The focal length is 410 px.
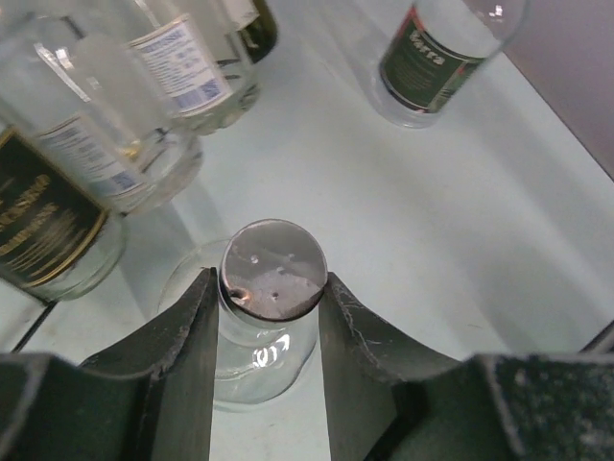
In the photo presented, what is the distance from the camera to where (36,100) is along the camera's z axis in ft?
0.776

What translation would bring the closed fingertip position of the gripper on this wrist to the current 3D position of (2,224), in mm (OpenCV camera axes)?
(-164, -22, 77)

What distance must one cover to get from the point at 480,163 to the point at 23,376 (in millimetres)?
502

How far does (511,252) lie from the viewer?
17.42 inches

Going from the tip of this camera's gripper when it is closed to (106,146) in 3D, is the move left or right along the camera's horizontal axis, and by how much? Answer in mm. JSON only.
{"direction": "left", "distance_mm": 118}

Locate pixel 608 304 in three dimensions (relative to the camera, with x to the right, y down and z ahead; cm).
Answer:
(31.7, 7.8, 45.2)

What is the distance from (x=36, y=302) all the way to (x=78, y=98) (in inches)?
6.56

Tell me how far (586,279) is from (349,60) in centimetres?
35.2

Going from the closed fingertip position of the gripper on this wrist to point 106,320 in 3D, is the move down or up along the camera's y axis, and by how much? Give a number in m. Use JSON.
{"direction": "down", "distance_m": 0.053}

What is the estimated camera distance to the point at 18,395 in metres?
0.030

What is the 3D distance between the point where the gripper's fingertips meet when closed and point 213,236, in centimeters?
22.7

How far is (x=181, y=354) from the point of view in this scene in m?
0.076

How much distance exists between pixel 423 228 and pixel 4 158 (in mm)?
355

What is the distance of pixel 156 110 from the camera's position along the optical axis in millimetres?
290

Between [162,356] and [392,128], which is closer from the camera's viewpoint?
[162,356]

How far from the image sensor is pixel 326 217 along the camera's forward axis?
1.311 feet

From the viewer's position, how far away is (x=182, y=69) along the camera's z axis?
298mm

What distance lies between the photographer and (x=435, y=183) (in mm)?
448

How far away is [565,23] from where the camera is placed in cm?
56.1

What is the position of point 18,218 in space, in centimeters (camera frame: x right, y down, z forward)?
(-16.9, -0.7, 22.9)

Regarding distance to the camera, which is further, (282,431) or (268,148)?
(268,148)

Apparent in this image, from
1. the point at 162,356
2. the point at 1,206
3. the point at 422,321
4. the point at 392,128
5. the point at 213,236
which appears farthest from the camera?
the point at 392,128

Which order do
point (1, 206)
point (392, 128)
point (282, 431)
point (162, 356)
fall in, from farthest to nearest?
1. point (392, 128)
2. point (282, 431)
3. point (1, 206)
4. point (162, 356)

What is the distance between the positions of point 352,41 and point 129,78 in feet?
1.000

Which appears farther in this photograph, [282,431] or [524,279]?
[524,279]

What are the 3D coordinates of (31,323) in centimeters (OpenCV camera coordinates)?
(-21.1, 7.1, 30.1)

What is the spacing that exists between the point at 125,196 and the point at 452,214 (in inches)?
12.58
